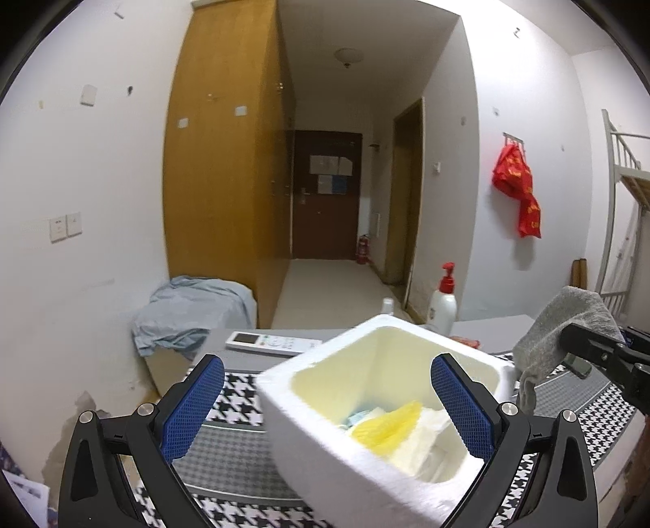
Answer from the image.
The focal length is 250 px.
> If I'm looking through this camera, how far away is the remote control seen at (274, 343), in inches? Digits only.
18.4
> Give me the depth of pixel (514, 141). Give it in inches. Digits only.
42.3
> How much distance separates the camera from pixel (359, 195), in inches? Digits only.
145.3
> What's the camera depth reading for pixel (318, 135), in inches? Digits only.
131.3
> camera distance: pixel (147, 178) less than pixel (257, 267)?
yes
